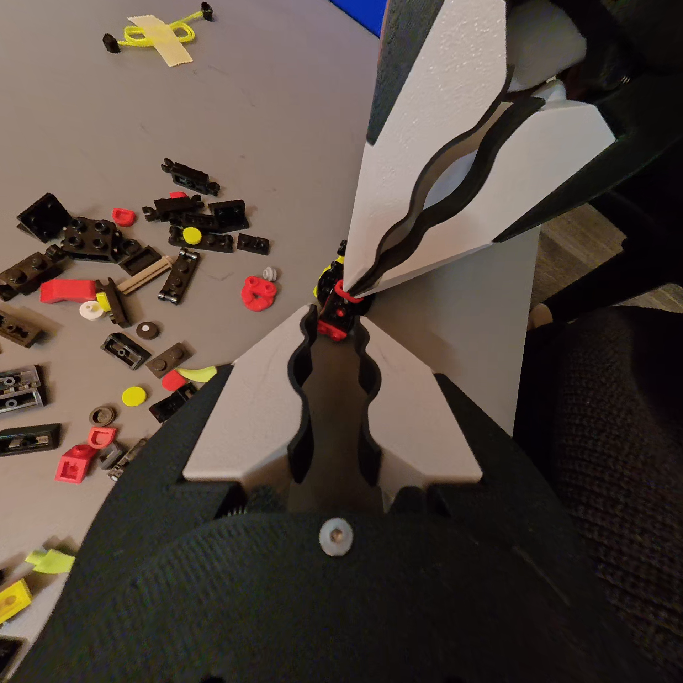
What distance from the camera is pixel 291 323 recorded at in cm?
11.7

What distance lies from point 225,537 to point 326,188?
0.619 ft

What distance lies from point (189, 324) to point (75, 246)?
0.05 m

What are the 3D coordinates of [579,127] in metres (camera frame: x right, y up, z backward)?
(0.069, 0.062, -0.083)

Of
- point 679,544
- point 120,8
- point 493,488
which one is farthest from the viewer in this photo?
point 120,8

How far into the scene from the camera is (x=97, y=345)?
120 millimetres

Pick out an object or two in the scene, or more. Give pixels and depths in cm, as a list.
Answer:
- red round plate [258, 294]: 14.6 cm
- grey table [258, 111]: 18.0 cm

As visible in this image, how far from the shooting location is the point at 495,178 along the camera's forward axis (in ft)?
0.31

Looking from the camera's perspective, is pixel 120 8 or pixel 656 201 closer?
pixel 120 8

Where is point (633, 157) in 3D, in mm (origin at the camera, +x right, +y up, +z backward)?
(87, 55, -86)

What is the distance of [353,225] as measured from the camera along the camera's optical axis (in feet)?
0.38

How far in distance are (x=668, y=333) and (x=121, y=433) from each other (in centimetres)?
31.5

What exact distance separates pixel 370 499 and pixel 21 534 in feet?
0.44

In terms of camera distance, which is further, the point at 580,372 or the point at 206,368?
the point at 580,372

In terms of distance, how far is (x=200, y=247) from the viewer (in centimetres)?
14.4

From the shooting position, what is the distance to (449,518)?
0.06 m

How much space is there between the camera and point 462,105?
0.08 m

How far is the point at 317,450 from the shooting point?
0.14m
